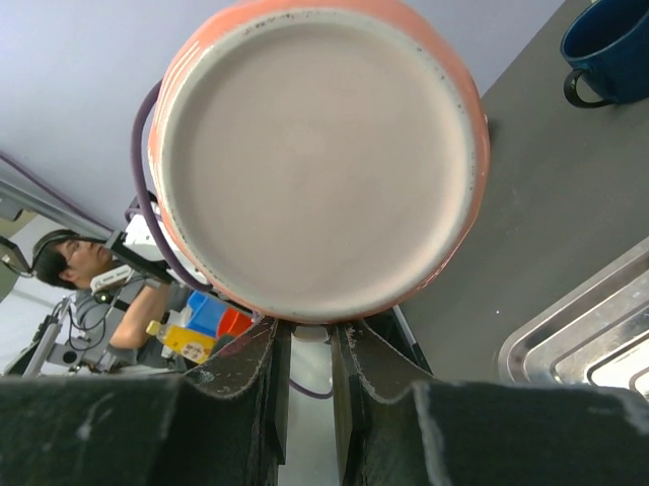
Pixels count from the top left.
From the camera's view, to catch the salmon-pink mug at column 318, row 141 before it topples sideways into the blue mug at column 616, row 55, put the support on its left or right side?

right

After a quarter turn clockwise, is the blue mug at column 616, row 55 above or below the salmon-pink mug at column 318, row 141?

below

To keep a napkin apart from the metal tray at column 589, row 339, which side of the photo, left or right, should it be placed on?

left

